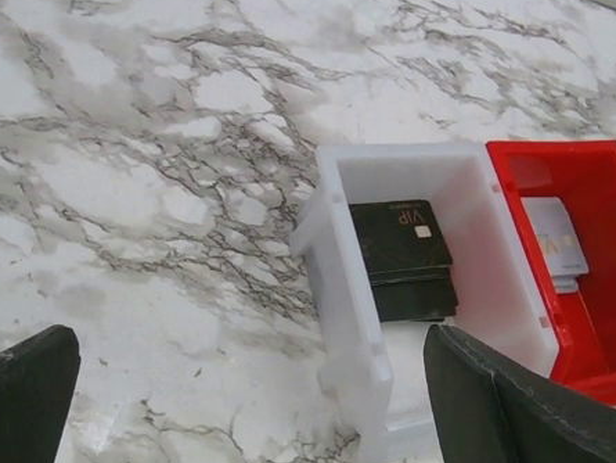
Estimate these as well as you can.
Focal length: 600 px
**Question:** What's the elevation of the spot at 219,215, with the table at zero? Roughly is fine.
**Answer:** It's 0 mm up.

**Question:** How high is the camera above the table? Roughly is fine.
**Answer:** It's 356 mm up.

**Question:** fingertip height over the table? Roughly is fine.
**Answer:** The drop is 215 mm.

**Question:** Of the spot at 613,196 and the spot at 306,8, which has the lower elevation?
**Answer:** The spot at 306,8 is lower.

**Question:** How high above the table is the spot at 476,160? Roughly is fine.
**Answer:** Its height is 78 mm.

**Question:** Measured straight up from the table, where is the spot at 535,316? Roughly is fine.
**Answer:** It's 79 mm up.

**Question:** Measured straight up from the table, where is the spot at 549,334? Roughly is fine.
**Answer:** It's 79 mm up.

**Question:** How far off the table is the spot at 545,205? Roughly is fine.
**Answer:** Its height is 21 mm.

